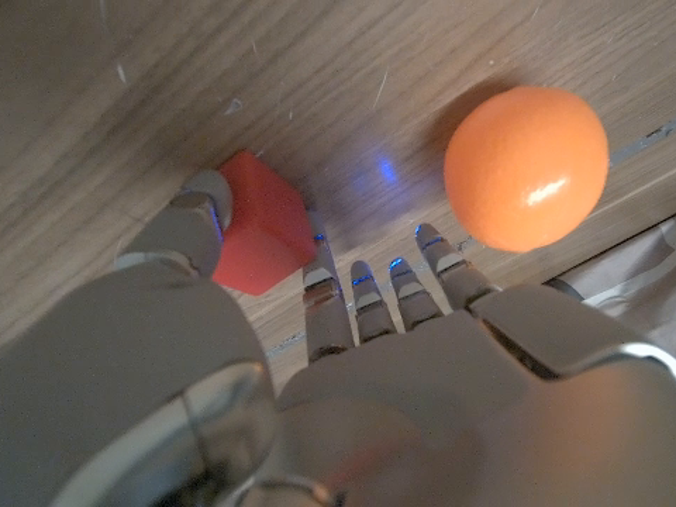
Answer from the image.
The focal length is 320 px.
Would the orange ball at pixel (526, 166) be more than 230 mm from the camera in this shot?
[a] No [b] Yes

a

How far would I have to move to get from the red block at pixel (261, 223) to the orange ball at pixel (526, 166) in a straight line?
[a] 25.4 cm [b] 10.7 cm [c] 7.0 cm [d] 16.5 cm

b

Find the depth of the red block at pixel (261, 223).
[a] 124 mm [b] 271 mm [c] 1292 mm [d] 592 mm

a

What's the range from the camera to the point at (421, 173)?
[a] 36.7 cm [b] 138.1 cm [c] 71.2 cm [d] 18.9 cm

d

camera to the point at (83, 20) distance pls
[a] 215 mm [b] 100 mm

b

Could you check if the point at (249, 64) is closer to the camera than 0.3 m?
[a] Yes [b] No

a

